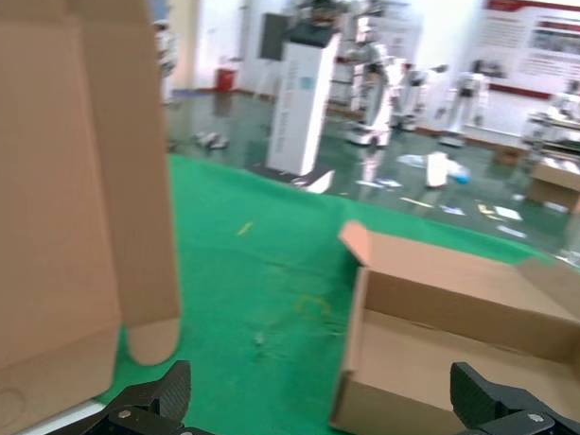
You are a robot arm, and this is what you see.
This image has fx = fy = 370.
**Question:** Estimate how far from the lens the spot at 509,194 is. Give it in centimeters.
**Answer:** 400.4

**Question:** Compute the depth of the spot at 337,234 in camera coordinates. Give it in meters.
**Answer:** 0.621

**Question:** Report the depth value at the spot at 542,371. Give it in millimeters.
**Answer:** 387

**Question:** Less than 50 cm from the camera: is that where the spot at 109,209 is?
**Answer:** yes

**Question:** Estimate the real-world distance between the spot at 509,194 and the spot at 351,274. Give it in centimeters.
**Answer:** 420.4

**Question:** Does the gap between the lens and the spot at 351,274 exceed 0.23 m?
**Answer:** yes

